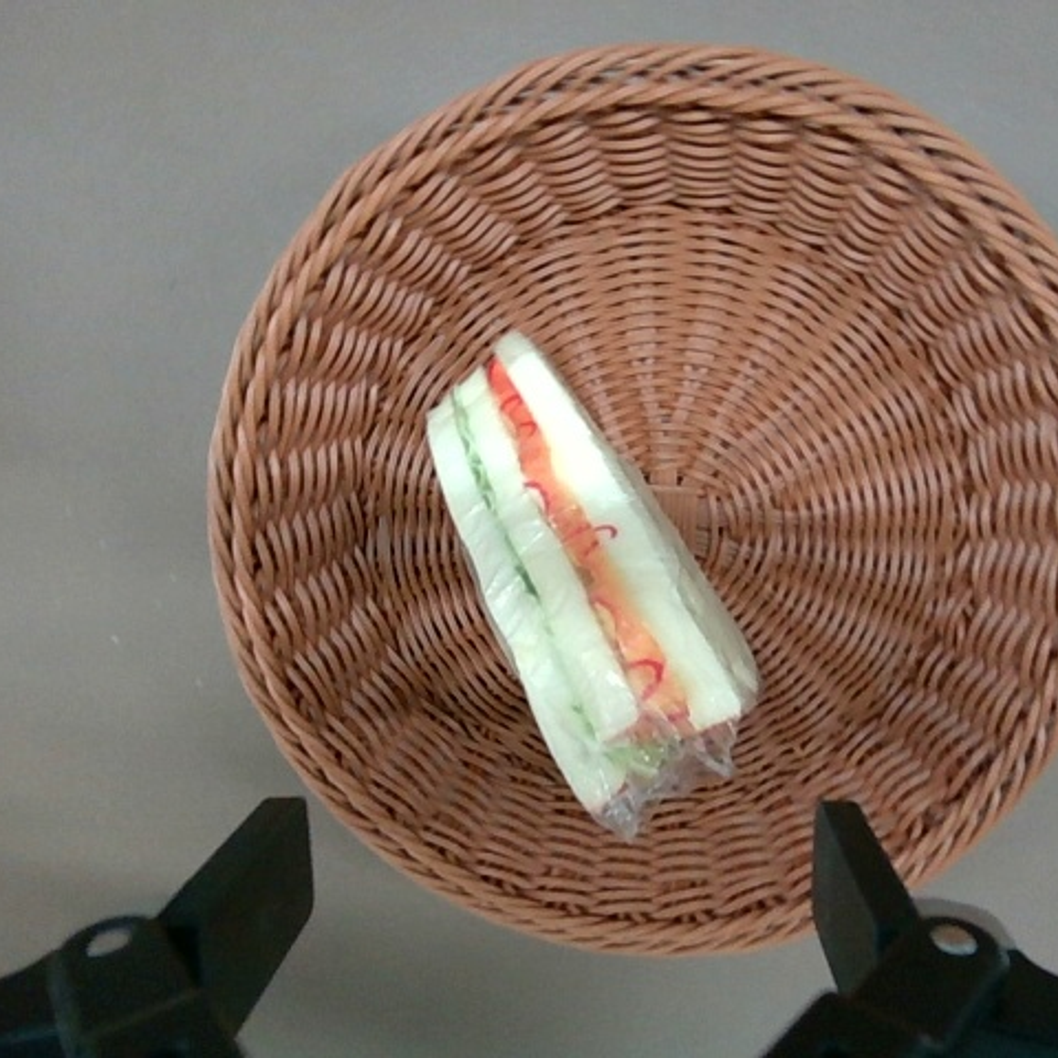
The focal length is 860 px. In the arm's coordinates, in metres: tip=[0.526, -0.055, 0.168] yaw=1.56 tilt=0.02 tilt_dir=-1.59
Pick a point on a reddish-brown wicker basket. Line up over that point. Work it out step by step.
Reddish-brown wicker basket: pixel (913, 331)
Going straight down, the gripper lands at: (584, 728)
Offset right in the picture ≈ 0.108 m
Offset up in the picture ≈ 0.100 m
Picture right, in the arm's axes = (cos(yaw), sin(yaw)) = (cos(1.56), sin(1.56)) = (0.011, 1.000)
Picture up, in the arm's axes = (-sin(yaw), cos(yaw)) = (-1.000, 0.011)
Move = offset right * picture right + offset up * picture up = 0.108 * (0.011, 1.000) + 0.100 * (-1.000, 0.011) = (-0.099, 0.109) m
New position = tip + move = (0.526, -0.055) + (-0.099, 0.109) = (0.427, 0.054) m
Distance to move = sqrt((-0.099)^2 + 0.109^2) = 0.147 m
Lined up already (within 0.02 m)? 0.147 >= 0.02, so no
